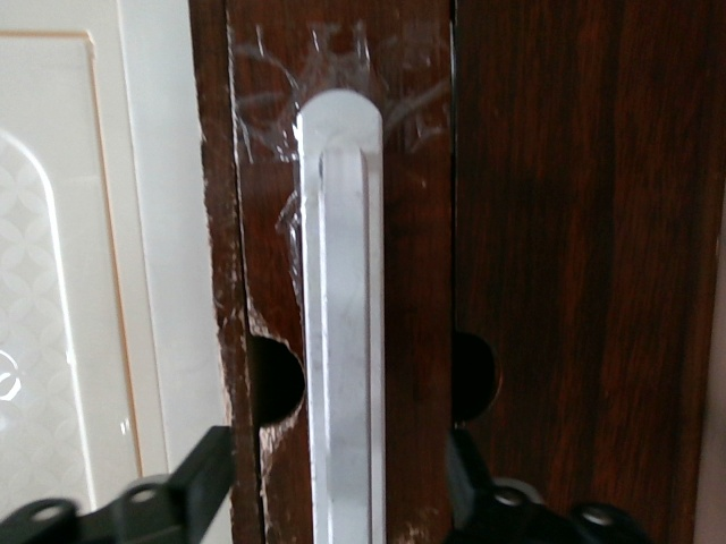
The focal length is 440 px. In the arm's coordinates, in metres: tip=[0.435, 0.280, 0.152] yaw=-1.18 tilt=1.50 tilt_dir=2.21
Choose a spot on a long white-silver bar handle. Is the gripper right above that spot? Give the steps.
Long white-silver bar handle: at (340, 317)
Spot straight below the gripper: (335, 418)
Gap right in the image ≈ -0.009 m
Gap up in the image ≈ 0.037 m
Image right, in the arm's axes = (cos(yaw), sin(yaw)) = (cos(-1.18), sin(-1.18)) = (0.381, -0.925)
Image up, in the arm's axes = (-sin(yaw), cos(yaw)) = (0.925, 0.381)
Move = gap right × image right + gap up × image up = -0.009 × (0.381, -0.925) + 0.037 × (0.925, 0.381) = (0.031, 0.022) m
Target = tip + move = (0.435, 0.280) + (0.031, 0.022) = (0.466, 0.302) m
Distance to move = √(0.031² + 0.022²) = 0.038 m
Lined up (within 0.02 m)? 0.038 ≥ 0.02, so no
